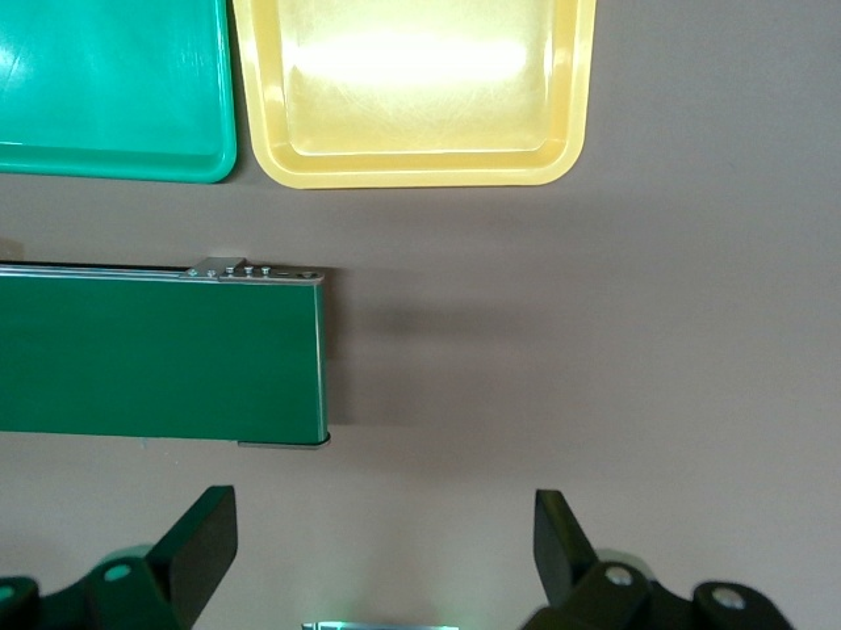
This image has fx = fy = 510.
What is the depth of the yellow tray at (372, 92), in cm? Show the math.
True size ≈ 26.3 cm
Opposite edges: (246, 94), (586, 94)
Size in pixels = 586 − 246 = 340 px
Depth = focal length × true size ÷ size in pixels = 510 × 26.3 ÷ 340 = 39.5 cm
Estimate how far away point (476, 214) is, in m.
0.450
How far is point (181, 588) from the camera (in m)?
0.116
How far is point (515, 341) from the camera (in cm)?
49.3
